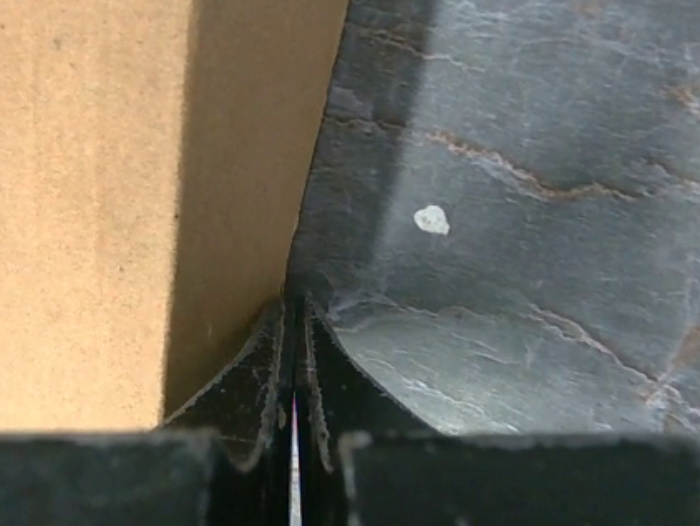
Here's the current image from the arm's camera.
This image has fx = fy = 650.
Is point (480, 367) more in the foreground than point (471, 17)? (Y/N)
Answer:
N
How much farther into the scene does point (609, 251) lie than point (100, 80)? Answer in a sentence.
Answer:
How much farther point (609, 251) is than point (100, 80) from the camera: 3.9 centimetres.
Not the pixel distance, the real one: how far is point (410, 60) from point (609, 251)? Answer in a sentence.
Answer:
The segment joining point (410, 60) and point (609, 251) has a length of 5.2 centimetres.
